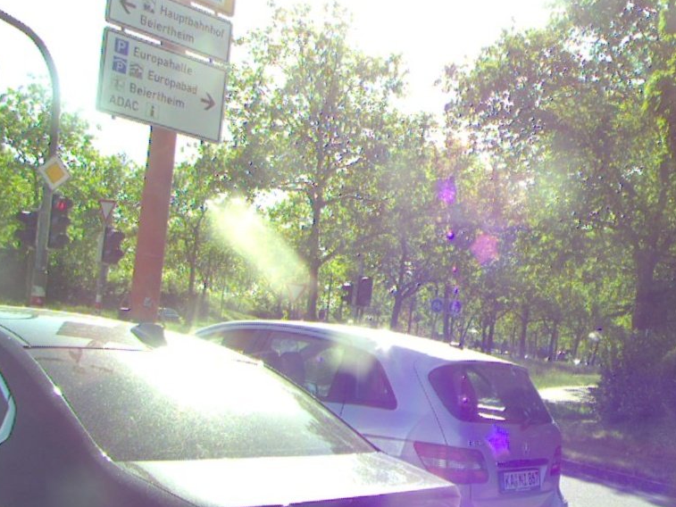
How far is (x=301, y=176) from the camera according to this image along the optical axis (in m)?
36.4

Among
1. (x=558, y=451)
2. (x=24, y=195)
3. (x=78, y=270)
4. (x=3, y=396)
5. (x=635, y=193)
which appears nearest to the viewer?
(x=3, y=396)

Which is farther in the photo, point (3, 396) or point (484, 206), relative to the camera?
point (484, 206)

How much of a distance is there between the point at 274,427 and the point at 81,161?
4189 cm

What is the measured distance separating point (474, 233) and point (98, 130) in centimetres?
2014

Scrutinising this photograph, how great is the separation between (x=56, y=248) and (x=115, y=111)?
245cm

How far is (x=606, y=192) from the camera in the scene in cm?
3197

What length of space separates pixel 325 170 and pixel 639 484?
1149 inches

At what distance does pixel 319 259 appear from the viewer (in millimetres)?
36288

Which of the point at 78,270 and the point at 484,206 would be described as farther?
the point at 78,270

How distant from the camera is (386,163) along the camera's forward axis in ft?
112

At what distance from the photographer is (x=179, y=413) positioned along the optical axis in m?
2.86

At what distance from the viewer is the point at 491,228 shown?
1171 inches

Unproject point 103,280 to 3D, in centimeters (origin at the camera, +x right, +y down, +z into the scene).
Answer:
(-1977, 248, 7928)

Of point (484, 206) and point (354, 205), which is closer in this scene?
point (484, 206)

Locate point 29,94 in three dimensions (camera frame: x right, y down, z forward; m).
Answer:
(-13.63, -6.74, 43.07)

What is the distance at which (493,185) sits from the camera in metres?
34.2

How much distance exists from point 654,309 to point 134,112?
2339 centimetres

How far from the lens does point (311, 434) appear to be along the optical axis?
3.21 meters

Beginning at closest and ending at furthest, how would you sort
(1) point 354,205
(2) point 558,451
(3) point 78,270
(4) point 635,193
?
1. (2) point 558,451
2. (4) point 635,193
3. (1) point 354,205
4. (3) point 78,270

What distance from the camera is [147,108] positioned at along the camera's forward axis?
1370cm

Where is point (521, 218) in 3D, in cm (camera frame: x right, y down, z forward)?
(640, -118, 3047)

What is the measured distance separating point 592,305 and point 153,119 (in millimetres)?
66300
